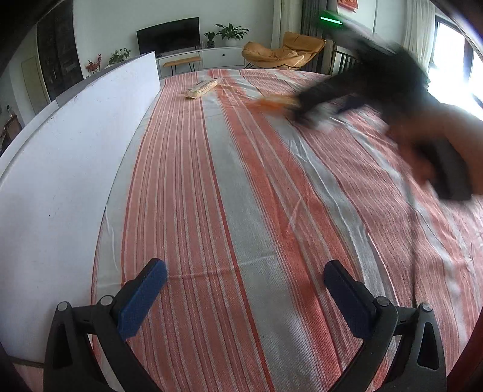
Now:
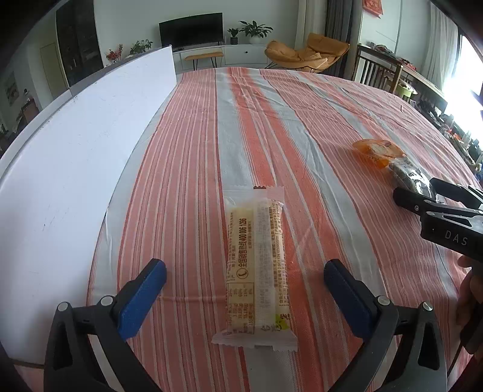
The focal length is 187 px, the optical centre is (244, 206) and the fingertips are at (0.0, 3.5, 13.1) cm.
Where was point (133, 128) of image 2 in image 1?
[125, 129]
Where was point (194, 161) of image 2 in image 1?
[186, 154]
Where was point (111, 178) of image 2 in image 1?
[108, 175]
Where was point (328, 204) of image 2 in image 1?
[313, 180]
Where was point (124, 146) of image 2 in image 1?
[118, 146]
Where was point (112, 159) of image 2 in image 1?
[107, 157]
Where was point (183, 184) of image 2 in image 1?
[178, 175]
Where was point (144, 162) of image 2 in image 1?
[138, 159]
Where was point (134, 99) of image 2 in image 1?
[124, 102]
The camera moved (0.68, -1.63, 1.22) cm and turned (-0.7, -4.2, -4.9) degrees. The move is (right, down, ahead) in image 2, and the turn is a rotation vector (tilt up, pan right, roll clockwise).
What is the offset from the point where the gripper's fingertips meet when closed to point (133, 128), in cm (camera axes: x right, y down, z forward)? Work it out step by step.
Same point in image 1: (125, 129)
Lens distortion: too large to triangulate
Depth ≈ 18.1 cm
Right of the camera ≈ -13.3 cm
Down from the camera ≈ -9.4 cm
From the fingertips = (right, down, depth) - fingertips = (-13.3, -9.4, 18.1) - (0.0, 3.5, 13.1) = (-13.3, -12.9, 5.0) cm
Between the fingers? no
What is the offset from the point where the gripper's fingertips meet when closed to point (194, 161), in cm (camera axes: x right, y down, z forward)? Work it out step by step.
Same point in image 1: (186, 154)
Lens distortion: too large to triangulate
Depth ≈ 16.5 cm
Right of the camera ≈ -4.7 cm
Down from the camera ≈ -4.1 cm
From the fingertips = (right, down, depth) - fingertips = (-4.7, -4.1, 16.5) - (0.0, 3.5, 13.1) = (-4.7, -7.6, 3.4) cm
Between the fingers? no
